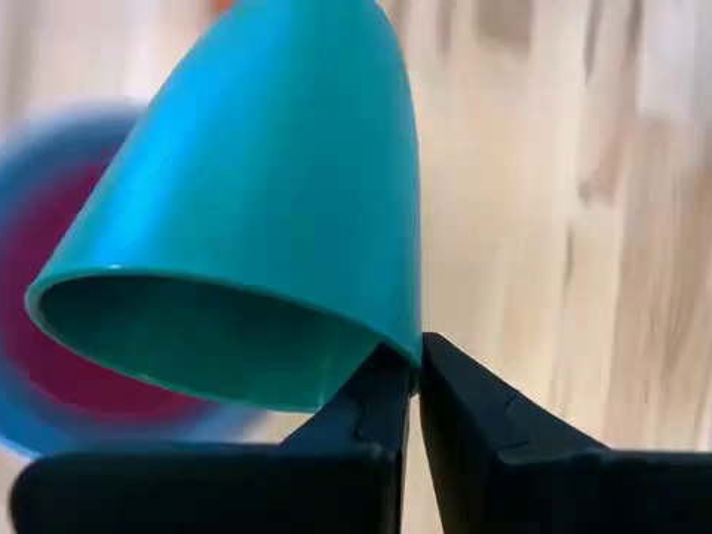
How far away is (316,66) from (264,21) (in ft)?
0.059

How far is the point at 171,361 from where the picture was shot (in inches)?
5.05

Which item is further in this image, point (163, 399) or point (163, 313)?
point (163, 399)

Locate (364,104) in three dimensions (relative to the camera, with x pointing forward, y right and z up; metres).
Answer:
(0.109, 0.002, 0.037)

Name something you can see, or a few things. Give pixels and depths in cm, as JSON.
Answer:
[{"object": "small green bowl", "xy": [258, 223], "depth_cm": 8.4}]

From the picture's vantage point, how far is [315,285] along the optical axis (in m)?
0.083

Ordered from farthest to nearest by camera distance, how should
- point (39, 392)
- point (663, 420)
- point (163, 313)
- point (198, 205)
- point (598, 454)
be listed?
point (663, 420) > point (39, 392) > point (163, 313) > point (198, 205) > point (598, 454)

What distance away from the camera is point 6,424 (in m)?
0.206

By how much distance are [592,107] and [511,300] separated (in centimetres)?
15.6

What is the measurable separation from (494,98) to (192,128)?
0.976 feet

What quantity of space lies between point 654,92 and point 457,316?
228mm

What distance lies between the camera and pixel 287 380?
0.446ft

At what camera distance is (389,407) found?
7.0 centimetres

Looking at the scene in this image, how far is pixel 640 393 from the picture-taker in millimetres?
354

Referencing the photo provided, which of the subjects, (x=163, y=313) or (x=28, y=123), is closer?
(x=163, y=313)

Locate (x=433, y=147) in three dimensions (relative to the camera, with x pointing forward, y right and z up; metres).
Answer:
(0.339, 0.055, 0.084)

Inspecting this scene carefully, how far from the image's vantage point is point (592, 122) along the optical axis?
0.352 m

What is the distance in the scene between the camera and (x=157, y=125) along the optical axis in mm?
99
